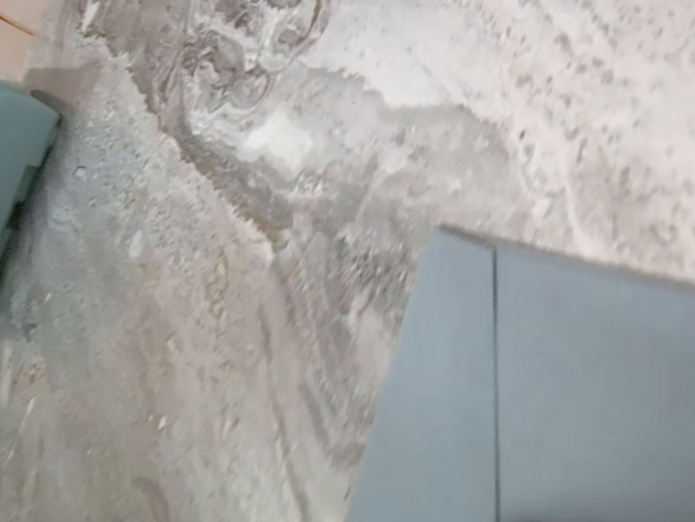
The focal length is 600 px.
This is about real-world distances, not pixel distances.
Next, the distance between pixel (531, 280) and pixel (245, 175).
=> 4.4 inches
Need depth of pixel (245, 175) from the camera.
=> 7.6 inches
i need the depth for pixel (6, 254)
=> 14.2 inches
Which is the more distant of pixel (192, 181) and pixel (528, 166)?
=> Pixel (192, 181)
